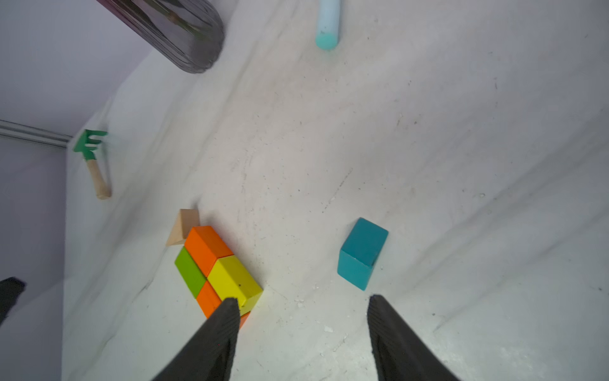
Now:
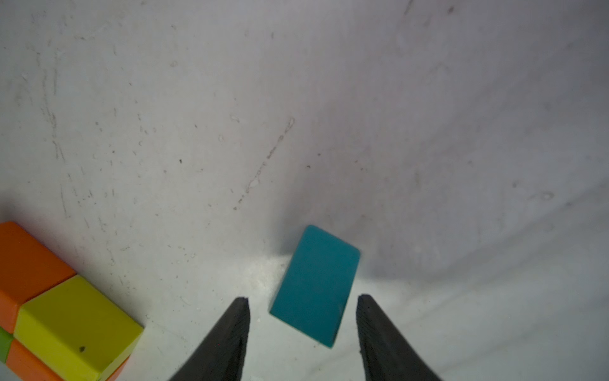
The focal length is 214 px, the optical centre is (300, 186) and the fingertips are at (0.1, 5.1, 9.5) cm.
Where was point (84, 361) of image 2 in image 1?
[241, 290]
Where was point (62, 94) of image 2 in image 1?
[252, 165]
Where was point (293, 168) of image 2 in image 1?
[352, 190]
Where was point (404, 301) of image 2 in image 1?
[417, 262]
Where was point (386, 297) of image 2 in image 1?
[405, 260]
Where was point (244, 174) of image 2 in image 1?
[328, 194]
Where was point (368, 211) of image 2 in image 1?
[390, 209]
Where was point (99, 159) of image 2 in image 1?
[261, 192]
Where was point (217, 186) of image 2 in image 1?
[314, 201]
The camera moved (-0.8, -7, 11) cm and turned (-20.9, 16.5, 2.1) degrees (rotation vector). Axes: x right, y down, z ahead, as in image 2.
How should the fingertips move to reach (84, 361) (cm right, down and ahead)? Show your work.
In image 1: (241, 290)
Lens distortion: small
With the camera's turn undone = (241, 290) rotated by (20.9, -16.5, -2.1) degrees = (180, 214)
Disparity in y = 214 - 361 = -147 px
Pixels from centre = 214 - 186 = 28 px
Depth = (focal length * move down - pixels from centre * move ahead) / disparity = (214 * (-7) - 28 * 11) / (-147) = (-1498 - 308) / (-147) = -1806 / (-147) = 12.3 cm
Right of the camera: about -12.5 cm
Down from the camera: about 9.4 cm
From the fingertips = (right, down, depth) - fingertips = (-12.5, 9.4, 12.3) - (0.1, 5.1, 9.5) = (-12.6, 4.3, 2.8) cm
Between the fingers? no
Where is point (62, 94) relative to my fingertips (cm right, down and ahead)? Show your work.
In image 1: (252, 165)
Lens distortion: small
With the camera's turn undone = (252, 165) rotated by (20.9, -16.5, -2.1) degrees = (167, 74)
Disparity in x = 167 - 62 = 105 px
Pixels from centre = 167 - 300 = -133 px
Depth = (focal length * move right - pixels from centre * move ahead) / disparity = (214 * (-0.8) - (-133) * 11) / 105 = (-171.2 - (-1463)) / 105 = 1291.8 / 105 = 12.3 cm
Right of the camera: about -13.8 cm
Down from the camera: about -4.9 cm
From the fingertips = (right, down, depth) - fingertips = (-13.8, -4.9, 12.3) - (0.1, 5.1, 9.5) = (-13.9, -10.0, 2.8) cm
Between the fingers? no
